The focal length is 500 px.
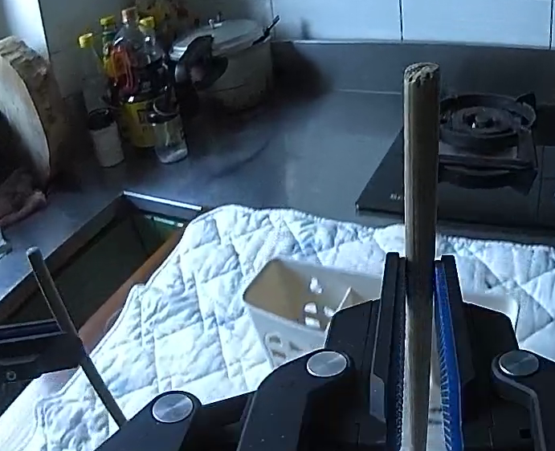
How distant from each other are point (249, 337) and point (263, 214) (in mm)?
229

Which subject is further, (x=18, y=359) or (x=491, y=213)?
(x=491, y=213)

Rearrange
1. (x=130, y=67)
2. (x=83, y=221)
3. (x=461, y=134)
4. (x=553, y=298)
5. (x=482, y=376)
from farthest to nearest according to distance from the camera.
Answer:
(x=130, y=67) > (x=83, y=221) > (x=461, y=134) > (x=553, y=298) > (x=482, y=376)

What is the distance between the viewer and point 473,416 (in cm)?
6.7

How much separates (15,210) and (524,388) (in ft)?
3.25

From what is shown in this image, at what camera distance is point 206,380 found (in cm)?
49.5

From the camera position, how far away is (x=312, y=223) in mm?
674

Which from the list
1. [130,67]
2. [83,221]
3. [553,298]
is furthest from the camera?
[130,67]

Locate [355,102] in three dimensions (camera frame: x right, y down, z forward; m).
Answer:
(0.170, -0.273, 1.067)

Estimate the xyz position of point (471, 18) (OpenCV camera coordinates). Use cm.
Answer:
(39.6, -43.4, 91.1)

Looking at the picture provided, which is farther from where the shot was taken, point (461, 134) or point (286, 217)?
point (461, 134)

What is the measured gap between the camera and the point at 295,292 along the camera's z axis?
1.344ft

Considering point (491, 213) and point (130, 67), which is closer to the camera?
point (491, 213)

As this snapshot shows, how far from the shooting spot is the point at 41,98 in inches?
32.31

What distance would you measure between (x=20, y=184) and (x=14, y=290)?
0.30 m

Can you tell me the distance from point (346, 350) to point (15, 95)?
3.124ft

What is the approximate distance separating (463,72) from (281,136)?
1.353ft

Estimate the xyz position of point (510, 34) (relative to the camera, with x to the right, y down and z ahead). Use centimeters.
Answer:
(47.5, -39.7, 88.9)

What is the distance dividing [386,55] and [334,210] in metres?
0.48

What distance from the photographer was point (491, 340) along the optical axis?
0.08 meters

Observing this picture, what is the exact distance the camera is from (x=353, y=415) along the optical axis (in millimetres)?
72

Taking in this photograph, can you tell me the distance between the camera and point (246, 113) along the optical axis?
1094 mm

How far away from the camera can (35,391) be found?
509 mm
